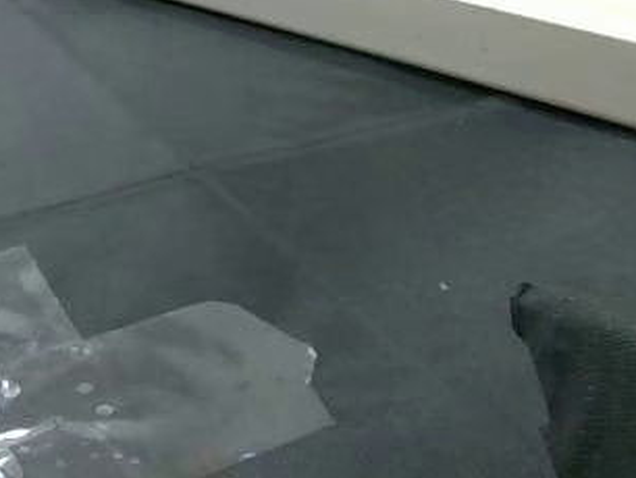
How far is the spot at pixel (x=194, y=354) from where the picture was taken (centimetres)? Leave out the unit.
23.1
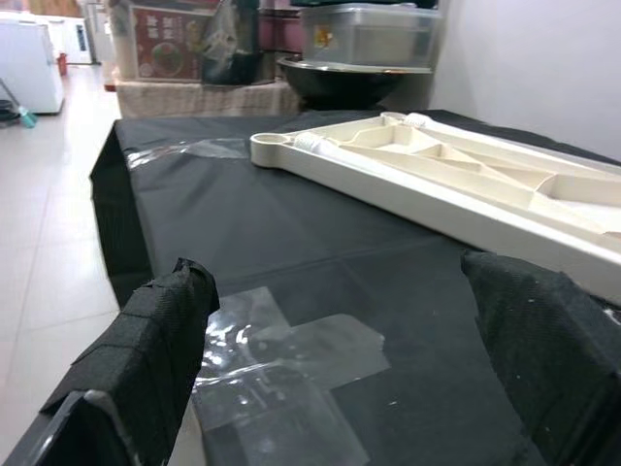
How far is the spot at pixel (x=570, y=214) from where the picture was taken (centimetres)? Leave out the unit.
40.6
